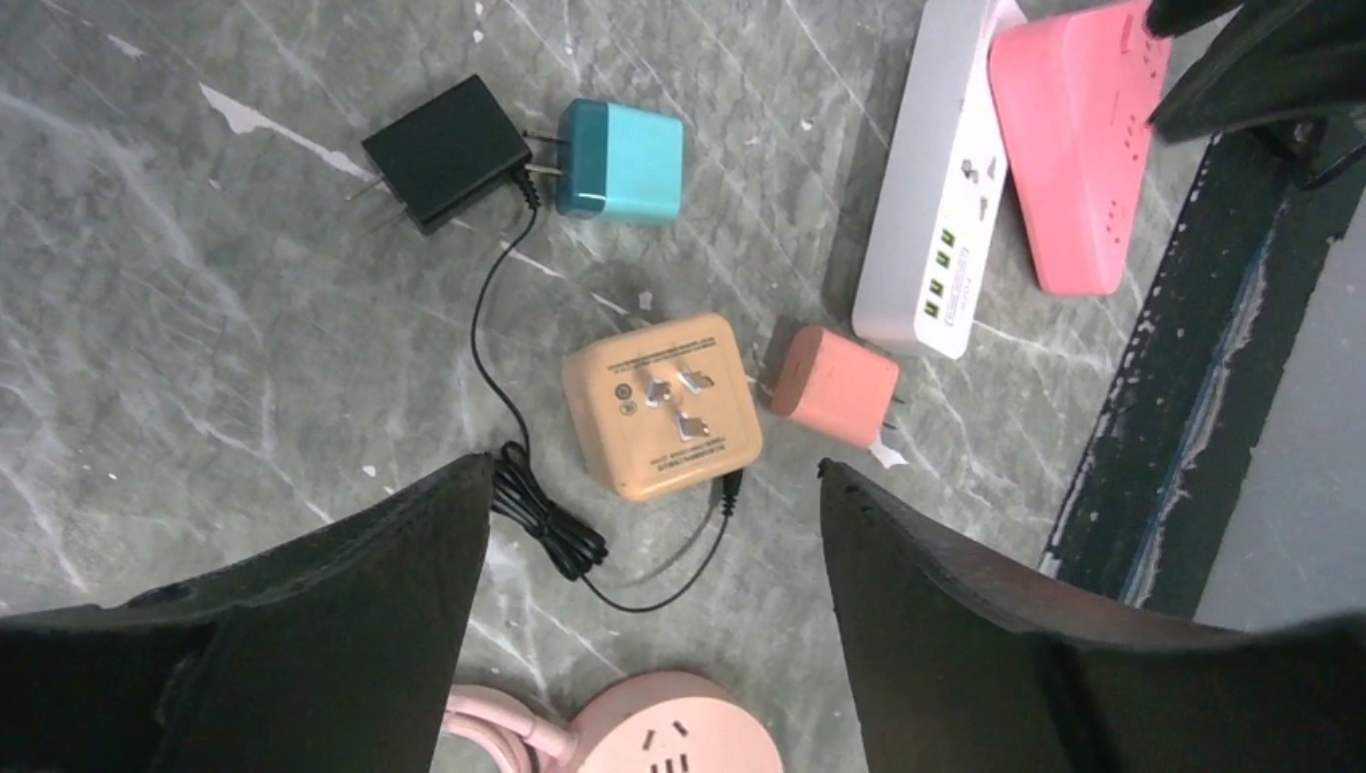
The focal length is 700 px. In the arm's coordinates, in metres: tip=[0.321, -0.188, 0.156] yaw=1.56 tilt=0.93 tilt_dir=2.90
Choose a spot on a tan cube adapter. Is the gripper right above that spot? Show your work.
Tan cube adapter: pixel (661, 406)
Going straight down, the gripper lands at: (574, 438)
Offset right in the picture ≈ 0.025 m
Offset up in the picture ≈ 0.013 m
Picture right, in the arm's axes = (cos(yaw), sin(yaw)) = (cos(1.56), sin(1.56)) = (0.011, 1.000)
Picture up, in the arm's axes = (-sin(yaw), cos(yaw)) = (-1.000, 0.011)
Move = offset right * picture right + offset up * picture up = 0.025 * (0.011, 1.000) + 0.013 * (-1.000, 0.011) = (-0.013, 0.025) m
New position = tip + move = (0.321, -0.188) + (-0.013, 0.025) = (0.308, -0.163) m
Distance to move = sqrt((-0.013)^2 + 0.025^2) = 0.028 m
Lined up (within 0.02 m)? 0.028 >= 0.02, so no
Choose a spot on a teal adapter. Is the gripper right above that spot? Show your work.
Teal adapter: pixel (620, 158)
Going straight down, the gripper lands at: (574, 438)
Offset right in the picture ≈ 0.016 m
Offset up in the picture ≈ 0.106 m
Picture right, in the arm's axes = (cos(yaw), sin(yaw)) = (cos(1.56), sin(1.56)) = (0.011, 1.000)
Picture up, in the arm's axes = (-sin(yaw), cos(yaw)) = (-1.000, 0.011)
Move = offset right * picture right + offset up * picture up = 0.016 * (0.011, 1.000) + 0.106 * (-1.000, 0.011) = (-0.106, 0.017) m
New position = tip + move = (0.321, -0.188) + (-0.106, 0.017) = (0.215, -0.171) m
Distance to move = sqrt((-0.106)^2 + 0.017^2) = 0.107 m
Lined up (within 0.02 m)? 0.107 >= 0.02, so no
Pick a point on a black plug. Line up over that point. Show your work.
Black plug: pixel (447, 152)
Going straight down, the gripper lands at: (574, 438)
Offset right in the picture ≈ -0.047 m
Offset up in the picture ≈ 0.102 m
Picture right, in the arm's axes = (cos(yaw), sin(yaw)) = (cos(1.56), sin(1.56)) = (0.011, 1.000)
Picture up, in the arm's axes = (-sin(yaw), cos(yaw)) = (-1.000, 0.011)
Move = offset right * picture right + offset up * picture up = -0.047 * (0.011, 1.000) + 0.102 * (-1.000, 0.011) = (-0.103, -0.046) m
New position = tip + move = (0.321, -0.188) + (-0.103, -0.046) = (0.218, -0.234) m
Distance to move = sqrt((-0.103)^2 + (-0.046)^2) = 0.113 m
Lined up already (within 0.02 m)? 0.113 >= 0.02, so no
